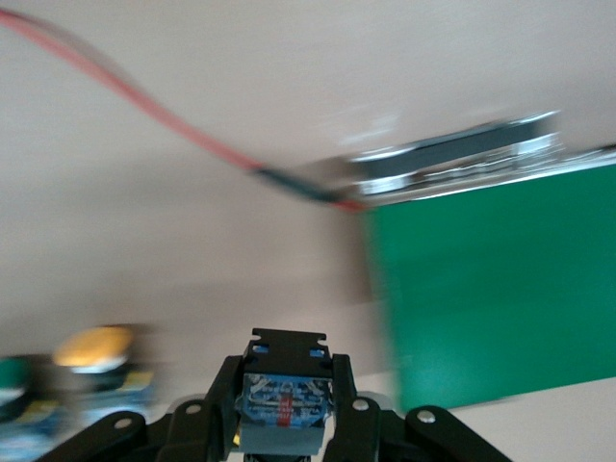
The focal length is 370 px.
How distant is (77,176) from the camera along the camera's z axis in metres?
0.248

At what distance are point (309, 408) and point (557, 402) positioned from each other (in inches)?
12.92

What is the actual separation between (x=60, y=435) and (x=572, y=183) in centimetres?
43.1

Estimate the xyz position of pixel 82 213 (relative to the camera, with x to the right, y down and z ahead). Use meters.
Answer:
(-0.159, -0.015, 0.257)

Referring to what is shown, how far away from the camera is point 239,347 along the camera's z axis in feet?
0.994

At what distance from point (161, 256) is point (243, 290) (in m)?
0.065

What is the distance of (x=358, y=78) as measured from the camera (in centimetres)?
24.0

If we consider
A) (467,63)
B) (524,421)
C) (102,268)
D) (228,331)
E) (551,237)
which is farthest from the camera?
(524,421)

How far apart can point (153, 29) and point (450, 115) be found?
0.644ft

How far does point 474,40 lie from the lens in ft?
0.776

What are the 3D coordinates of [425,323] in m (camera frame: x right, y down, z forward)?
(0.070, 0.054, 0.226)

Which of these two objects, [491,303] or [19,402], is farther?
[19,402]

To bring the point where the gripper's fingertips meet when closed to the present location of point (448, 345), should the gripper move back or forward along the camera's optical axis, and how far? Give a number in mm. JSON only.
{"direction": "forward", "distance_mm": 67}

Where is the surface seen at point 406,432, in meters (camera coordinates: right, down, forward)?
(0.028, 0.057, 0.108)

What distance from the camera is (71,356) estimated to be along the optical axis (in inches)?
10.26

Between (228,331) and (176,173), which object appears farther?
(228,331)

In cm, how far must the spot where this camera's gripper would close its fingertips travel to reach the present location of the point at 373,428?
6.7

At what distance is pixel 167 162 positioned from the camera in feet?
0.817

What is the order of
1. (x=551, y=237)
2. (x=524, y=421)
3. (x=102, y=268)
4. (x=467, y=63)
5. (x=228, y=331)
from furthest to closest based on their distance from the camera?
1. (x=524, y=421)
2. (x=228, y=331)
3. (x=102, y=268)
4. (x=467, y=63)
5. (x=551, y=237)

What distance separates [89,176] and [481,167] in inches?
9.75

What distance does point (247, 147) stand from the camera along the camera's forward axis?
0.249 metres

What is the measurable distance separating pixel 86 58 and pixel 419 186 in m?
0.213

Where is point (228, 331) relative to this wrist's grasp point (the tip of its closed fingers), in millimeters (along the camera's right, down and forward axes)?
(-55, 15, 133)

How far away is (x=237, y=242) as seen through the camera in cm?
27.2

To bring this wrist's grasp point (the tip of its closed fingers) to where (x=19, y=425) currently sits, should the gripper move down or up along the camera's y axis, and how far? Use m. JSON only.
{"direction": "down", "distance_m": 0.082}

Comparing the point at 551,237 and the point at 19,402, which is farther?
the point at 19,402

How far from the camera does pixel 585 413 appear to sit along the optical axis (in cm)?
35.5
